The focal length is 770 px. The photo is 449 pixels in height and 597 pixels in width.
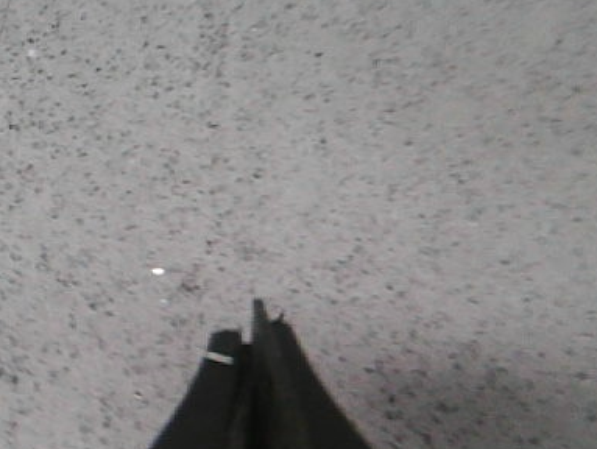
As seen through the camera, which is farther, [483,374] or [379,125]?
[379,125]

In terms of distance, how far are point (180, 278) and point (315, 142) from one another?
0.227ft

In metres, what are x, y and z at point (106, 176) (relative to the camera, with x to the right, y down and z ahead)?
(-0.066, -0.016, 0.262)

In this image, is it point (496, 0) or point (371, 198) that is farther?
point (496, 0)

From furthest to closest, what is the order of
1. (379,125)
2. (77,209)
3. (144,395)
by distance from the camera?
(379,125)
(77,209)
(144,395)

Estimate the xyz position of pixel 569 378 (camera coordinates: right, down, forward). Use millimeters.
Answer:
(83, 47, 250)

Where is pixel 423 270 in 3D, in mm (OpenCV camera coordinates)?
(41, 15, 259)

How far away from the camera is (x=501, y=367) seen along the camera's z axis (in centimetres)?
24.9

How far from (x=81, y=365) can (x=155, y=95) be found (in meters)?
0.100

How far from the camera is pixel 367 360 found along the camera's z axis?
0.246 metres

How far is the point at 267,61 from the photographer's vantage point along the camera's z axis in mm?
286

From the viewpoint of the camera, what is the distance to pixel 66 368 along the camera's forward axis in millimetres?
236

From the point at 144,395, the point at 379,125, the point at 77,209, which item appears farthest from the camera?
the point at 379,125

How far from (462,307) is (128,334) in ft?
0.352

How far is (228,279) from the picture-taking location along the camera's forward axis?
0.826 feet

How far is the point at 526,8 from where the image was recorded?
1.000 ft

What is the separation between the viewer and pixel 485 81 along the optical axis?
0.953ft

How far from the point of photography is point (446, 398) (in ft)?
0.800

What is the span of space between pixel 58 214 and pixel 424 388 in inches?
5.17

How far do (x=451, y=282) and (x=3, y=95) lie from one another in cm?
17.0

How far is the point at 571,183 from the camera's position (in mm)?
277

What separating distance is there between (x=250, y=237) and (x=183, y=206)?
0.026 metres

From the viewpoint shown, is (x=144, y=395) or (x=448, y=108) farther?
(x=448, y=108)
